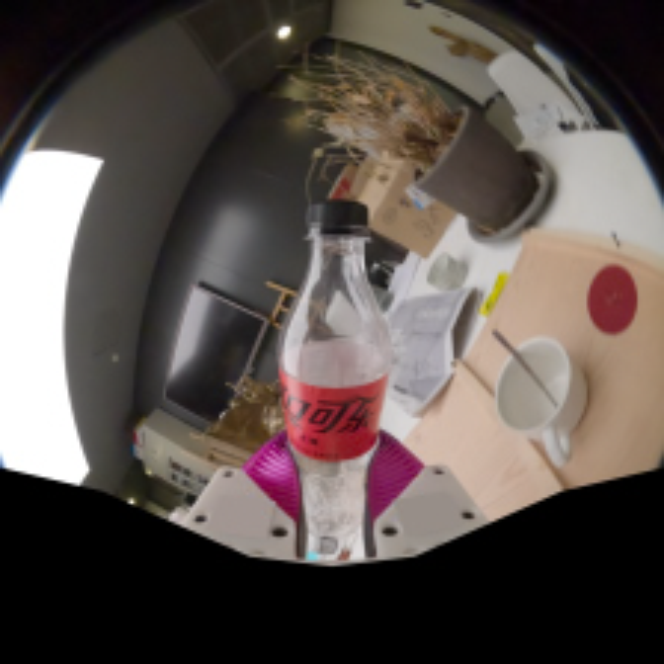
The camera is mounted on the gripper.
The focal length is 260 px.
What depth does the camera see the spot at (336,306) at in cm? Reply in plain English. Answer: About 9.3cm.
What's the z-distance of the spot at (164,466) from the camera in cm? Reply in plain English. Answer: 257.9cm.
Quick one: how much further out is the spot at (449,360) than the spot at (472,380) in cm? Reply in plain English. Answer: Looks like 7.6cm.
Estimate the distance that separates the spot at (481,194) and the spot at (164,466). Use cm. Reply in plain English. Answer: Roughly 399.9cm.
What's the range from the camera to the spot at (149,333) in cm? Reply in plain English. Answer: 252.5cm or so.
